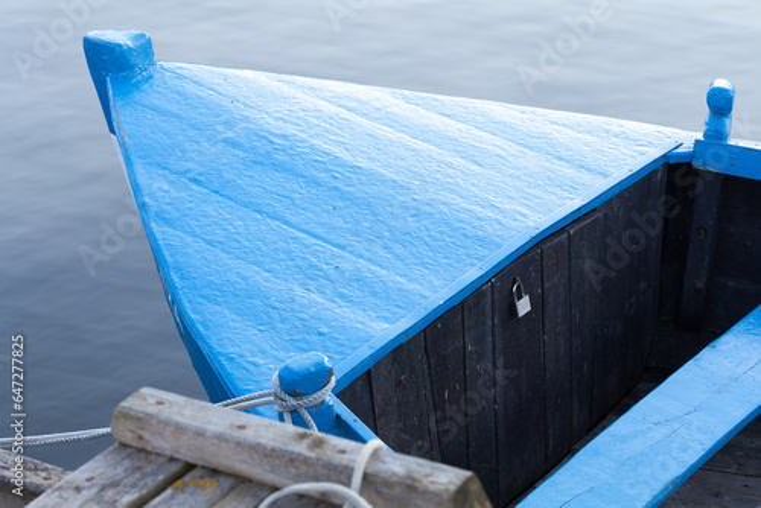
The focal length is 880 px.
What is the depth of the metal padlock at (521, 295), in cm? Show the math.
Endpoints: (515, 277), (523, 316)
Actual size ≈ 15.5 cm
Size in the image = √((523 - 515)² + (316 - 277)²) = 40 px
Depth = focal length · actual size / size in the image = 880 · 15.5 / 40 = 341.0 cm
